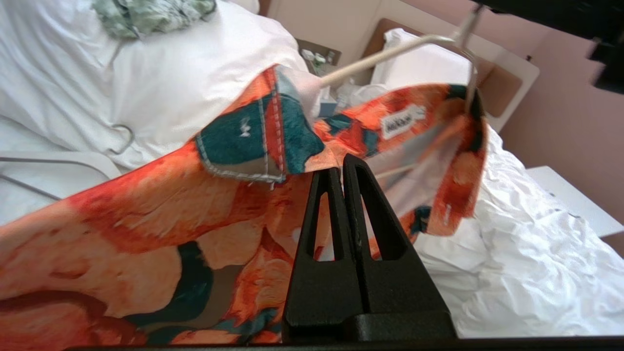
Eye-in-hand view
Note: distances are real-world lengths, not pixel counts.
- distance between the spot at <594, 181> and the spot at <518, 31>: 115.6 cm
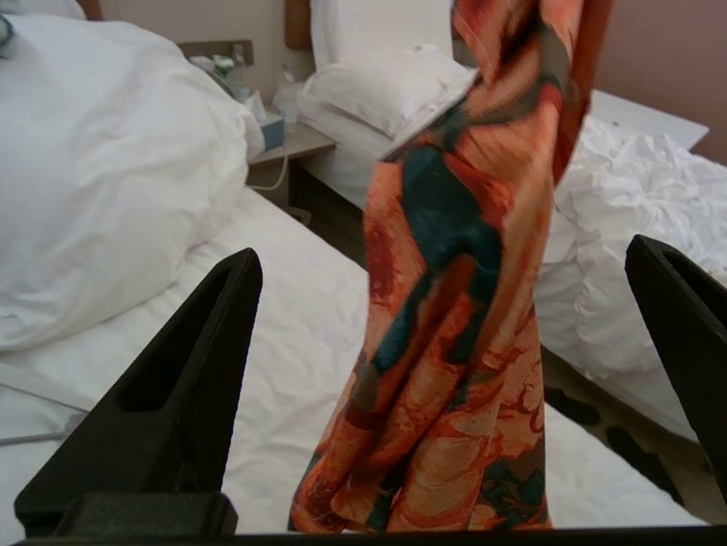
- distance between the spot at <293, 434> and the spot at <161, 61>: 87.1 cm
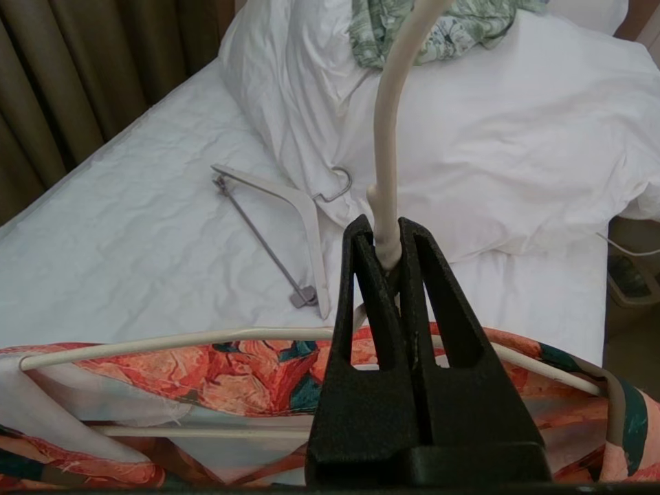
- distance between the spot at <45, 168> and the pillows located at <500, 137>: 149.4 cm
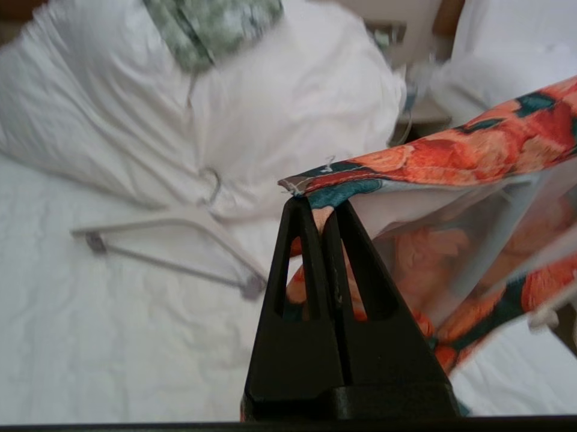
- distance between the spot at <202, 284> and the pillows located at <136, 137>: 35.3 cm
